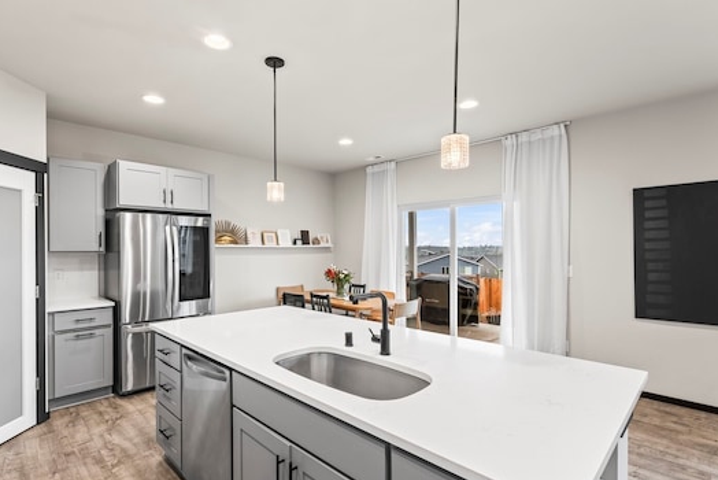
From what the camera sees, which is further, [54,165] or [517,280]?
[517,280]

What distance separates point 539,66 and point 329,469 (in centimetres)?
303

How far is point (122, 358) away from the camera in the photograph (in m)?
3.61

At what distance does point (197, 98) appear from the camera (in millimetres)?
3408

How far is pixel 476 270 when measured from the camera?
5.15m

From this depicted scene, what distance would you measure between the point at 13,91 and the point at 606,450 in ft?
13.6

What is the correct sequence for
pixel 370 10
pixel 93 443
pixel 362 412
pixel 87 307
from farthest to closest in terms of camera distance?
pixel 87 307 → pixel 93 443 → pixel 370 10 → pixel 362 412

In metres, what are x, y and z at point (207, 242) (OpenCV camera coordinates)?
(-1.77, 0.03, 4.39)

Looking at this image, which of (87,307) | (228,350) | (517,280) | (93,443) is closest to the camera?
(228,350)

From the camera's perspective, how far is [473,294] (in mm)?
5223

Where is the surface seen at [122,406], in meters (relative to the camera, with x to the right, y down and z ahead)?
(-2.19, 1.54, 3.39)

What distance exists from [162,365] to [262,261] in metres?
3.34

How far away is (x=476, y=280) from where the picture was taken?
5.16 m

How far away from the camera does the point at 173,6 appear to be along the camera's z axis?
85.3 inches

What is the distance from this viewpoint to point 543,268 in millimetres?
4327

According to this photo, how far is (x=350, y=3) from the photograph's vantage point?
2207mm

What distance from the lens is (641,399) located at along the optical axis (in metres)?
3.74

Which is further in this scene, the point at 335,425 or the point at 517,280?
the point at 517,280

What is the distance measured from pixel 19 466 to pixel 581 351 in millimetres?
4908

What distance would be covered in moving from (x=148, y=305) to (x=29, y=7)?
257cm

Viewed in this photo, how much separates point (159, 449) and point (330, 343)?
1.69 metres

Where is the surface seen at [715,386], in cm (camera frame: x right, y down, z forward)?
(306, 126, 338)

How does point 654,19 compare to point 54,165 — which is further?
point 54,165
